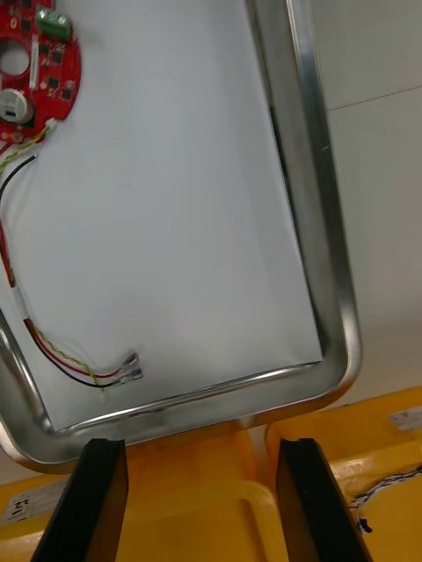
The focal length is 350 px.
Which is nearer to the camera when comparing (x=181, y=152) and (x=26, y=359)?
(x=181, y=152)

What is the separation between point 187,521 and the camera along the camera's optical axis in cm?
30.0

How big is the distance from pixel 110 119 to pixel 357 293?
0.679ft

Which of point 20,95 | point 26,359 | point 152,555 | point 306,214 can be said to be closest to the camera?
point 20,95

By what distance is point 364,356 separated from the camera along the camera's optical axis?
26.9 cm

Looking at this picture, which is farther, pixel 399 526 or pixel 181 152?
pixel 399 526

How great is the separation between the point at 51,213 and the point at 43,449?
17.0 centimetres

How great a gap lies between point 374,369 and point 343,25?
9.45 inches

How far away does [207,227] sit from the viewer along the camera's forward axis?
9.21 inches

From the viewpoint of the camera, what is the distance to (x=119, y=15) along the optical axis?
0.20 m

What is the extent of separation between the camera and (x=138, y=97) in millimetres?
210

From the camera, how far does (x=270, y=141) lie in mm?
221

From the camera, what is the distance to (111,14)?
0.648 feet

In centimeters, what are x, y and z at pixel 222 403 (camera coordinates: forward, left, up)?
(25.6, -1.4, -9.1)

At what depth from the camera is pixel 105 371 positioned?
0.26m

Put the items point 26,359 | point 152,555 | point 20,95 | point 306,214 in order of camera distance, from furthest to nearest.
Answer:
point 152,555 → point 26,359 → point 306,214 → point 20,95

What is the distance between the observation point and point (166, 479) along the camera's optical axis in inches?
8.94

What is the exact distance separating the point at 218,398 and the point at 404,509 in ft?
0.69

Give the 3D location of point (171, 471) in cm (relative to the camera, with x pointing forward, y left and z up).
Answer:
(23.3, 2.1, -13.0)

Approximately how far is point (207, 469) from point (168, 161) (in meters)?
0.20

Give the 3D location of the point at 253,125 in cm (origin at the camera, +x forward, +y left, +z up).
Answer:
(21.8, -3.2, 9.8)

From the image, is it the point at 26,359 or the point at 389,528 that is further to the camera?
the point at 389,528

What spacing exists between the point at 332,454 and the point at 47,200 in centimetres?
24.5
